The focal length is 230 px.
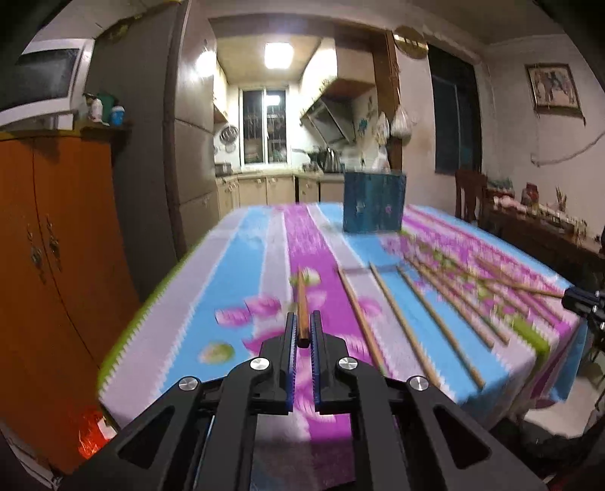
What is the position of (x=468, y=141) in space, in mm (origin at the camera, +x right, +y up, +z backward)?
(1671, 1167, -1676)

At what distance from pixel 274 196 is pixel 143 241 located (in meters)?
2.487

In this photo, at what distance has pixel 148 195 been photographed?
763 millimetres

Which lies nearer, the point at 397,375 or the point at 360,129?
the point at 397,375

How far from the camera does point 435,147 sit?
60.62 inches

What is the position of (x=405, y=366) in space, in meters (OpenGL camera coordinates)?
(0.089, -0.094, -0.170)

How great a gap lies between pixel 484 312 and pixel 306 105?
3.104 meters

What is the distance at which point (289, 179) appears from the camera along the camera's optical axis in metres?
3.092

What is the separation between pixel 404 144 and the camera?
58.41 inches

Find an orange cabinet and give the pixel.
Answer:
(56, 264)

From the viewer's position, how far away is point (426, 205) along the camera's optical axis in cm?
171.1

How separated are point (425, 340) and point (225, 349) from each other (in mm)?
193

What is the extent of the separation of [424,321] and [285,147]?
12.374ft

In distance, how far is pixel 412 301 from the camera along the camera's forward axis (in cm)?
26.0

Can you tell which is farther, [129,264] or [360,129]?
[360,129]

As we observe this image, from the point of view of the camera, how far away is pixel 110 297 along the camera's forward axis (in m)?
0.624

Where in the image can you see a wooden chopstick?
(301, 302)

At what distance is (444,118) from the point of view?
152.0cm

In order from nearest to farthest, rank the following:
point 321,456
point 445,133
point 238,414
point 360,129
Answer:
point 238,414 → point 321,456 → point 445,133 → point 360,129
